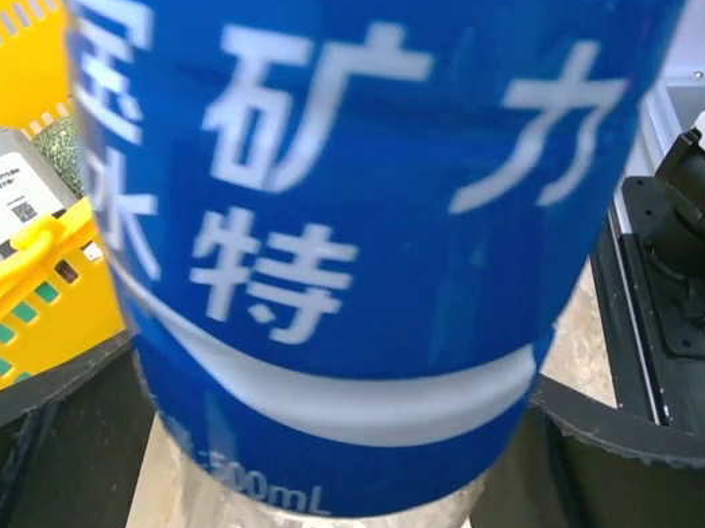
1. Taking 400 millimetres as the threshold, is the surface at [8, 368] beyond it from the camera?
no
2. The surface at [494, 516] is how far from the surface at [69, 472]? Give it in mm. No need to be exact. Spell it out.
seventy-nine millimetres
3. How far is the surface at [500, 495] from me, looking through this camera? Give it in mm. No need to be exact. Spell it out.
ninety-nine millimetres
